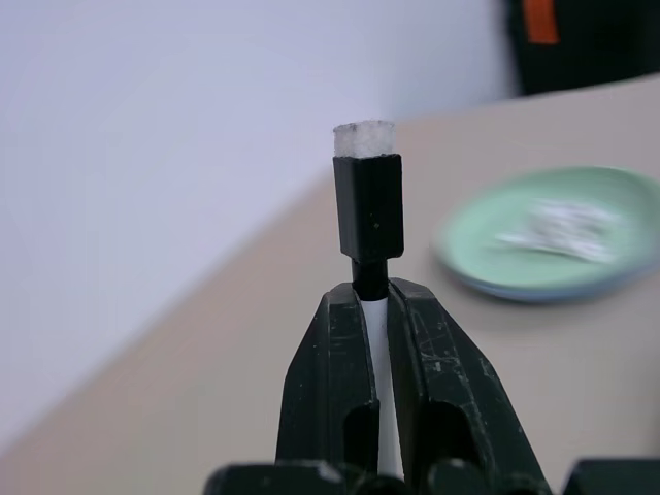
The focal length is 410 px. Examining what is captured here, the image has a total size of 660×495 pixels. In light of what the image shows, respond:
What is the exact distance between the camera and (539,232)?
397 millimetres

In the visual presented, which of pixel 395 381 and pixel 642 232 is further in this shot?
pixel 642 232

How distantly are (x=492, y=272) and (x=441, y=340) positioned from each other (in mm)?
338

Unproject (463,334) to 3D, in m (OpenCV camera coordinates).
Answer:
(0.023, 0.015, 0.072)

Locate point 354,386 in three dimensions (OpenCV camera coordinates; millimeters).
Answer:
(4, 21, 63)

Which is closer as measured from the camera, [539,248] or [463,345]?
[463,345]

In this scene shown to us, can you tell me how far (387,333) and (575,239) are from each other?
354mm

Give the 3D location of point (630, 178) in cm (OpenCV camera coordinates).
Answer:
(28.6, -6.8, 38.5)

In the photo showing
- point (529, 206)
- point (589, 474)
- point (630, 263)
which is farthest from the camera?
point (529, 206)

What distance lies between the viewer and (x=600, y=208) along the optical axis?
39.5 cm

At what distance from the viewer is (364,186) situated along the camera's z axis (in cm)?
8.2

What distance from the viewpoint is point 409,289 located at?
8.8 cm

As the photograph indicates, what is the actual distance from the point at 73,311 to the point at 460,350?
0.625 meters

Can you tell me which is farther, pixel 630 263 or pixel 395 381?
pixel 630 263

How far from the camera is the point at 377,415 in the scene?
0.061 m

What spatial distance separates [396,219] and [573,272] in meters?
0.326

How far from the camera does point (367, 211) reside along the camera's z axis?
83 mm

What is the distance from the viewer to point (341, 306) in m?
0.081

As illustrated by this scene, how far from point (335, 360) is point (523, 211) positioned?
0.426 m

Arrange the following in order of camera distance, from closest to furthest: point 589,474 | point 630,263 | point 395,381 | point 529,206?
point 589,474 < point 395,381 < point 630,263 < point 529,206

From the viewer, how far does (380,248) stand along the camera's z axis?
0.086 m

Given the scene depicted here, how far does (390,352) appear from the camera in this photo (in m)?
0.086
